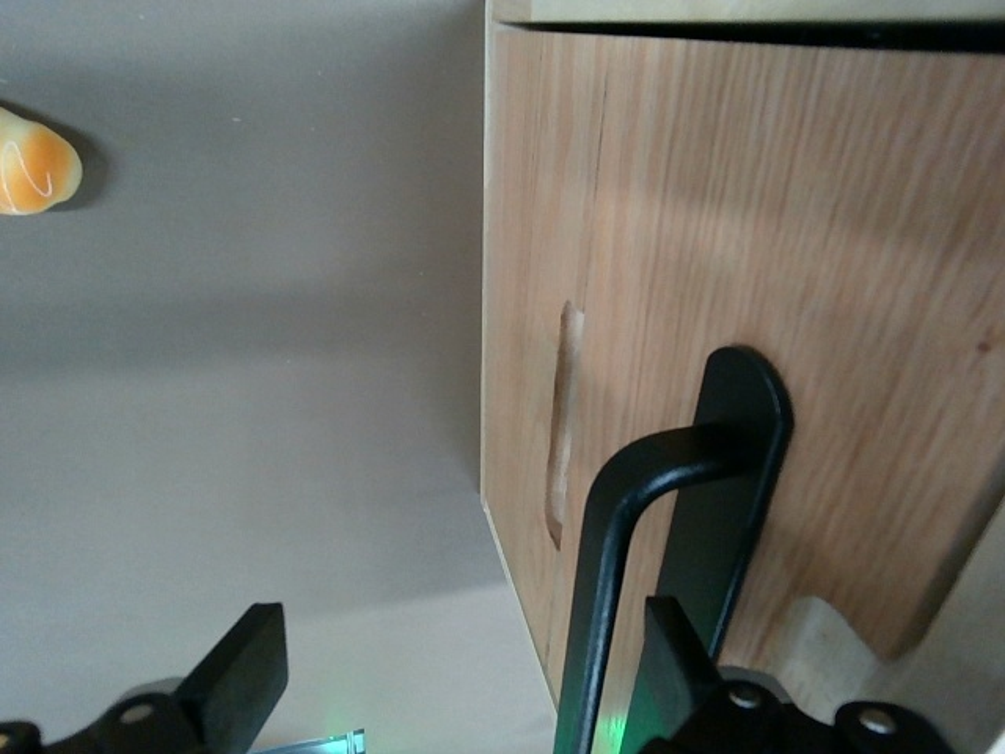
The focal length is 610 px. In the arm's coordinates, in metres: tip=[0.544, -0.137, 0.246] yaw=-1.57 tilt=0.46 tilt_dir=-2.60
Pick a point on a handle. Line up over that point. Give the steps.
Handle: pixel (597, 566)
Going straight down, the gripper lands at: (381, 268)
Error right in the picture: about 0.029 m
Error up in the picture: about 0.020 m, after correcting for the viewing angle (in raw pixels, the point is below the landing spot)
Picture right, in the arm's axes = (cos(yaw), sin(yaw)) = (cos(-1.57), sin(-1.57)) = (0.001, -1.000)
Picture up, in the arm's axes = (-sin(yaw), cos(yaw)) = (1.000, 0.001)
Move = error right * picture right + error up * picture up = 0.029 * (0.001, -1.000) + 0.020 * (1.000, 0.001) = (0.020, -0.029) m
New position = tip + move = (0.544, -0.137) + (0.020, -0.029) = (0.564, -0.166) m
Length of the move = sqrt(0.020^2 + (-0.029)^2) = 0.035 m
Lined up before the move (within 0.02 m)? 0.035 >= 0.02, so no
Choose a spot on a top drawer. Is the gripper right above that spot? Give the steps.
Top drawer: pixel (754, 283)
Going straight down, the gripper lands at: (381, 268)
Error right in the picture: about 0.065 m
Error up in the picture: about 0.081 m, after correcting for the viewing angle (in raw pixels, the point is below the landing spot)
Picture right, in the arm's axes = (cos(yaw), sin(yaw)) = (cos(-1.57), sin(-1.57)) = (0.001, -1.000)
Picture up, in the arm's axes = (-sin(yaw), cos(yaw)) = (1.000, 0.001)
Move = error right * picture right + error up * picture up = 0.065 * (0.001, -1.000) + 0.081 * (1.000, 0.001) = (0.081, -0.065) m
New position = tip + move = (0.544, -0.137) + (0.081, -0.065) = (0.625, -0.202) m
Length of the move = sqrt(0.081^2 + (-0.065)^2) = 0.104 m
Lined up (within 0.02 m)? 0.104 >= 0.02, so no
